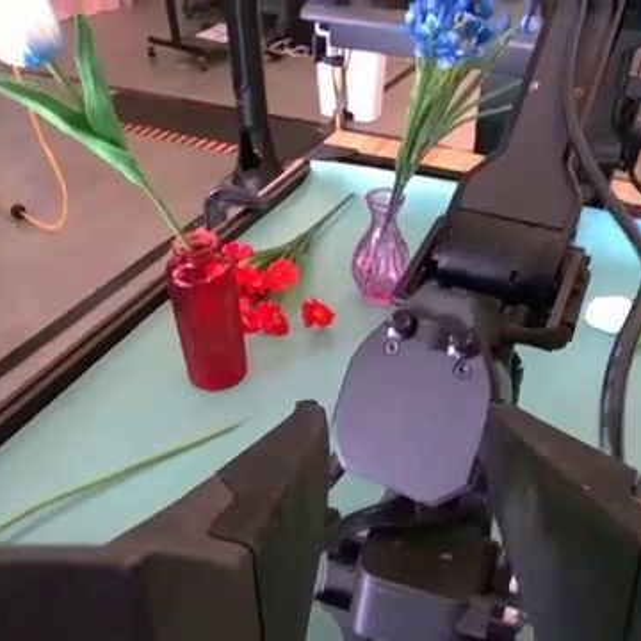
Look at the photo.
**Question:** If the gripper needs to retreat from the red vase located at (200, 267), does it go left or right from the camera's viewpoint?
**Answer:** right

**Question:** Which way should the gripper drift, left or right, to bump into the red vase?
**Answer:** left

